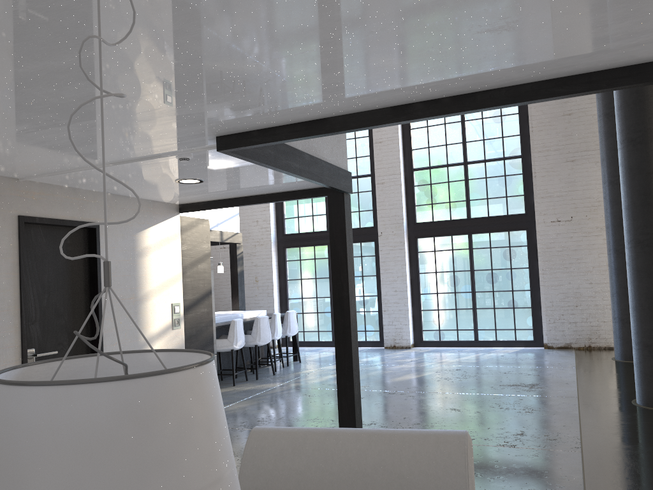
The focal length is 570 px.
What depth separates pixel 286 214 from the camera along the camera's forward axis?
12749 mm

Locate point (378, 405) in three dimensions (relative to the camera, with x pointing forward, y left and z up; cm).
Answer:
(640, -59, -172)

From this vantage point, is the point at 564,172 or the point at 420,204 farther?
the point at 420,204

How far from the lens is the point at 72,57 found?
2013mm

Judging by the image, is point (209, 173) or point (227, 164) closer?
point (227, 164)

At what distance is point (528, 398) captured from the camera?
20.9ft

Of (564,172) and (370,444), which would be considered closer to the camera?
(370,444)

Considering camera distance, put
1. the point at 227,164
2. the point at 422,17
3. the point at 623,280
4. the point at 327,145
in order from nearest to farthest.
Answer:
the point at 422,17
the point at 227,164
the point at 327,145
the point at 623,280

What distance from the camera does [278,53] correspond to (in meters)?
2.06

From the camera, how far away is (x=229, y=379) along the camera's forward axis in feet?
28.2

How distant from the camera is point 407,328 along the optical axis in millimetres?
11257

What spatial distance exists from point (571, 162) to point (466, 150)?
6.48ft

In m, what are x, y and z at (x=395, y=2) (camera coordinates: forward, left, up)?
(1.73, -0.21, 0.77)

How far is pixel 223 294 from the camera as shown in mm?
12980

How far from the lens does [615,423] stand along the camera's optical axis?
5.20 metres

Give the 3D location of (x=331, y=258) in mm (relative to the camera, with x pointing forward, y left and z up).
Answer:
(4918, -42, -38)

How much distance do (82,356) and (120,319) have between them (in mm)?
4110

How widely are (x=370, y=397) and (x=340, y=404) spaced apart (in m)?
2.10

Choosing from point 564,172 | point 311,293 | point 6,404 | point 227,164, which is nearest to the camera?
point 6,404

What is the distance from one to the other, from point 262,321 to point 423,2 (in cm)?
724

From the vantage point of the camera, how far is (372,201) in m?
11.9

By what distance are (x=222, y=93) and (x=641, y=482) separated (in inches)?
142

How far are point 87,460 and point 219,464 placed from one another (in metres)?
0.20
